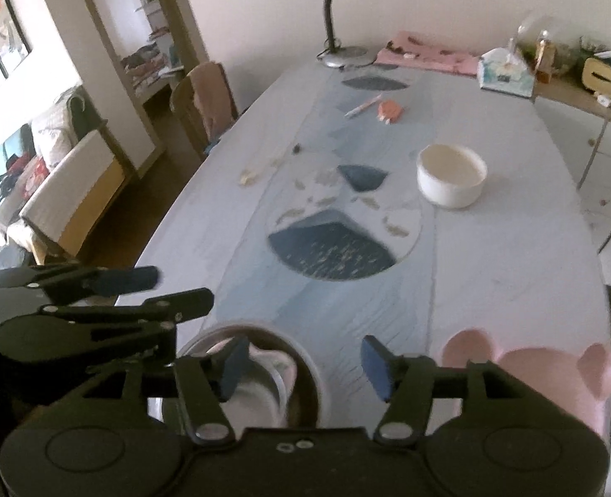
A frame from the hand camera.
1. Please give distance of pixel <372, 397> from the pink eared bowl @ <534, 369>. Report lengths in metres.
0.182 m
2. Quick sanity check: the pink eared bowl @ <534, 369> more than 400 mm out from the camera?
no
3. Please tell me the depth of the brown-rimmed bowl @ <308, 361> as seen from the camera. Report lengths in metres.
0.292 m
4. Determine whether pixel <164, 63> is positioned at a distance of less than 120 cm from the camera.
no
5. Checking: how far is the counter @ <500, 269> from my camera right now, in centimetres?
37.1 cm
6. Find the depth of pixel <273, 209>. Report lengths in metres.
0.515 m
